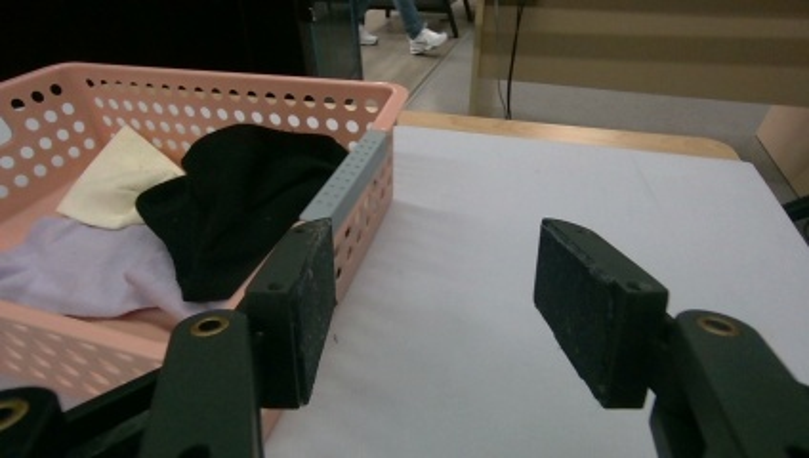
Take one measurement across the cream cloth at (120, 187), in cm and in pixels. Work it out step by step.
Real size ≈ 7.4 cm
Edges: (89, 225), (153, 148)
Apparent size = √((153 - 89)² + (225 - 148)²) = 100 px
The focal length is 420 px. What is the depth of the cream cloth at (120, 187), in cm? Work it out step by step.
Distance from the camera = focal length · real size / apparent size = 420 · 7.4 / 100 = 31.1 cm
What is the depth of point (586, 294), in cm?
8.0
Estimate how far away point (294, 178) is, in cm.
24.4
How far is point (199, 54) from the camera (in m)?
1.30
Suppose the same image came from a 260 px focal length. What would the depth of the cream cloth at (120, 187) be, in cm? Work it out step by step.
Distance from the camera = focal length · real size / apparent size = 260 · 7.4 / 100 = 19.2 cm
